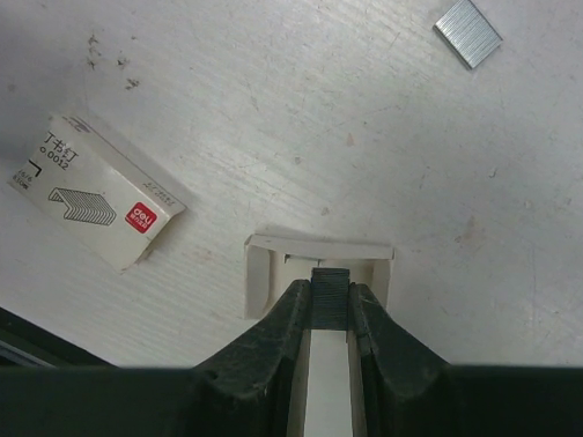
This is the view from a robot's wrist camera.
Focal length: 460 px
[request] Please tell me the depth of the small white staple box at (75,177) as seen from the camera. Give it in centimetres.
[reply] Looks like 15.3 centimetres.
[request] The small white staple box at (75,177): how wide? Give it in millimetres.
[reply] It measures about 32 millimetres.
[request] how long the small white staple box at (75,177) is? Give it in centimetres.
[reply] 4.9 centimetres.
